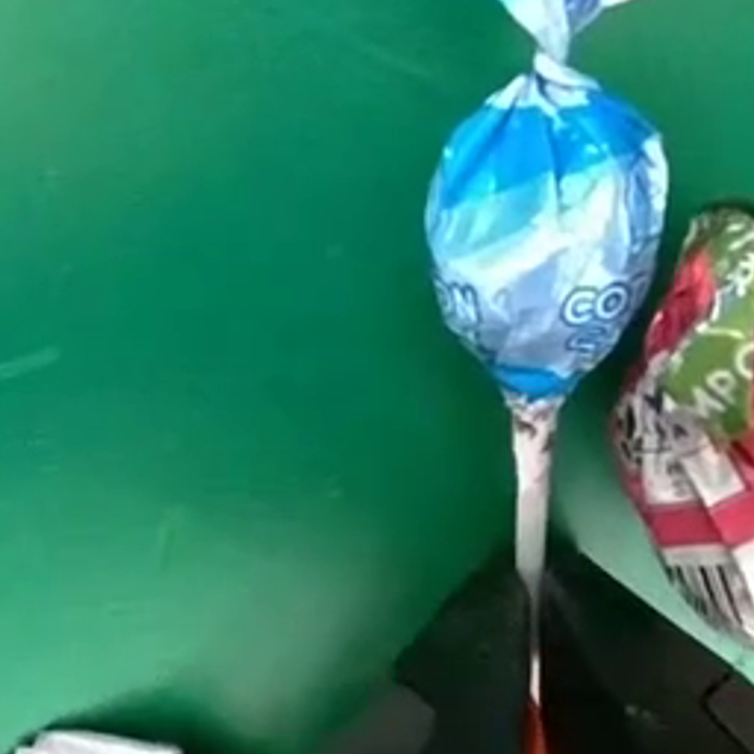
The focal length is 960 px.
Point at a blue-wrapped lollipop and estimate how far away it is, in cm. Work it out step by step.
Pixel: (546, 213)
Endpoints: (428, 237), (658, 237)
Apparent size = 658 - 428 = 230 px
Actual size ~ 1.9 cm
Distance from the camera = focal length * actual size / apparent size = 960 * 1.9 / 230 = 7.9 cm
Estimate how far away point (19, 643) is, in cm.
10.1
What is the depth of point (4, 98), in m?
0.080
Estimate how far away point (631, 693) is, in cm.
6.9
